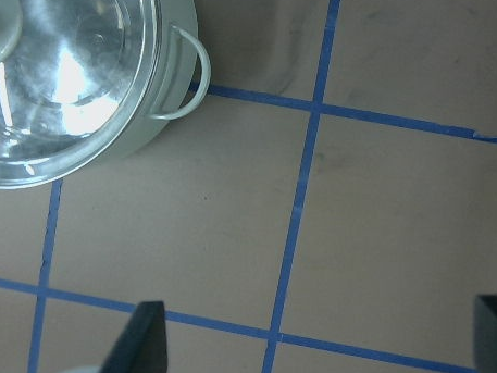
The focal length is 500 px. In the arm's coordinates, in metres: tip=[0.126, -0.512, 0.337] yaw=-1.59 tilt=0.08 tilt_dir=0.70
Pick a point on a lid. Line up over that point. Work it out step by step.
Lid: at (44, 9)
Spot straight below the gripper: (310, 171)
Gap right in the picture ~ -0.198 m
Gap up in the picture ~ 0.142 m
Picture right, in the arm's axes = (cos(yaw), sin(yaw)) = (cos(-1.59), sin(-1.59)) = (-0.019, -1.000)
Picture up, in the arm's axes = (-sin(yaw), cos(yaw)) = (1.000, -0.019)
Move = gap right * picture right + gap up * picture up = -0.198 * (-0.019, -1.000) + 0.142 * (1.000, -0.019) = (0.146, 0.195) m
Target = tip + move = (0.126, -0.512) + (0.146, 0.195) = (0.272, -0.317) m
Distance to move = sqrt(0.146**2 + 0.195**2) = 0.244 m
Lined up to begin with (within 0.02 m)? 0.244 >= 0.02, so no
